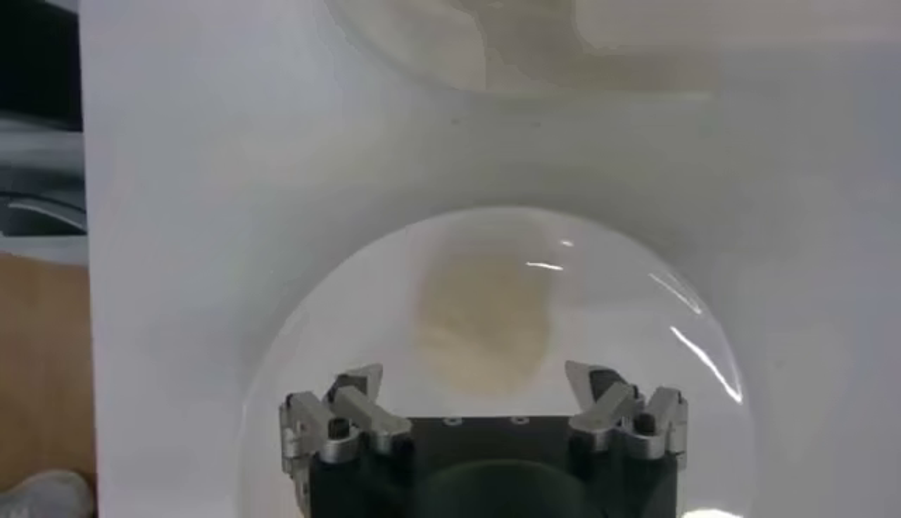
Prompt: Quick check: the baozi wider than 6 centimeters? Return JSON.
Response: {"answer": true}

